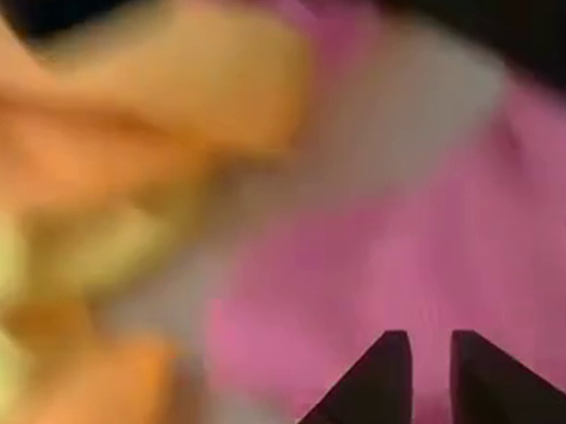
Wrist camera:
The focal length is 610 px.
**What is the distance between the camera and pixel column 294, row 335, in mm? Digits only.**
185

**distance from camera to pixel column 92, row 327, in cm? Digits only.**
19.6

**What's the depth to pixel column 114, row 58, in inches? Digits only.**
6.4

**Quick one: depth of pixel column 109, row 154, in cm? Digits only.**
17.9

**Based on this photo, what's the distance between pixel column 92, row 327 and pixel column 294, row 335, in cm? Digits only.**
6.3

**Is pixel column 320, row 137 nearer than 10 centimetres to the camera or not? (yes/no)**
No.

